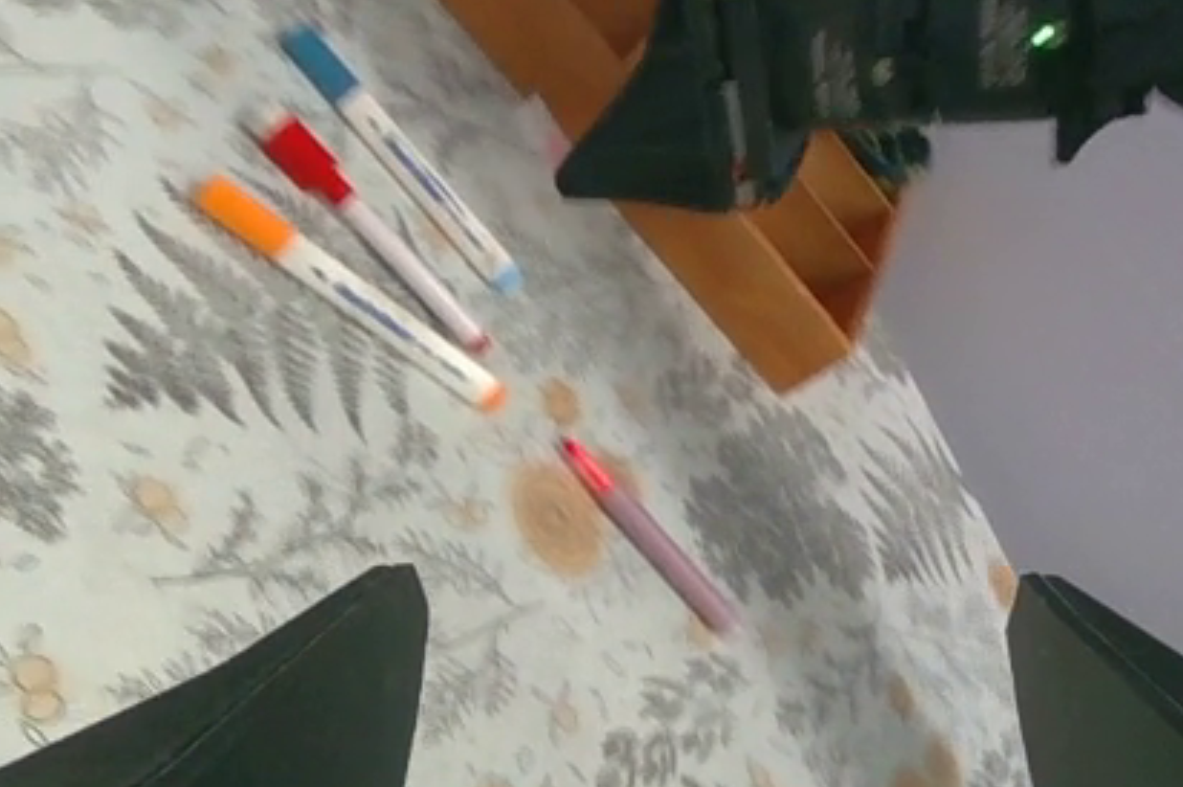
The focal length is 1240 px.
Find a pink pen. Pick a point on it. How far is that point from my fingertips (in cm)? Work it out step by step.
Where the fingertips would meet: at (723, 597), depth ~ 14.9 cm
Pink pen: at (647, 535), depth ~ 47.9 cm
Forward = object depth - fingertip depth = 47.9 - 14.9 = 33.0 cm
Right of the fingertips ~ -3.4 cm
Down from the fingertips ~ 1.8 cm
Total distance = sqrt(forward**2 + right**2 + down**2) = sqrt(33.0**2 + (-3.4)**2 + 1.8**2) = 33.2 cm
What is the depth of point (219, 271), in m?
0.39
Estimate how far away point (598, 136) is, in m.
0.48
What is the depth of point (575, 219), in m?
0.56
